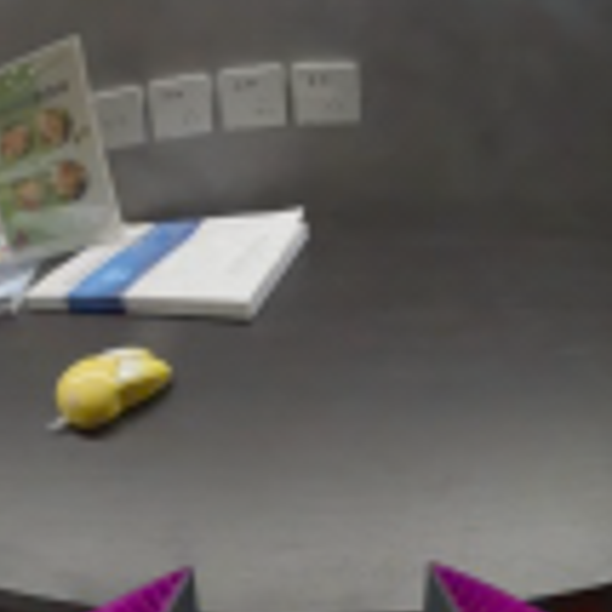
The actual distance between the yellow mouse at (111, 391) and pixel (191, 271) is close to 21.7 cm.
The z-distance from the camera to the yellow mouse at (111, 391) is 35.3 cm.
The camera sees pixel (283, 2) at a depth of 60.3 cm.
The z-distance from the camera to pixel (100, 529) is 26.6 cm.
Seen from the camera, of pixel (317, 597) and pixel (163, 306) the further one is pixel (163, 306).
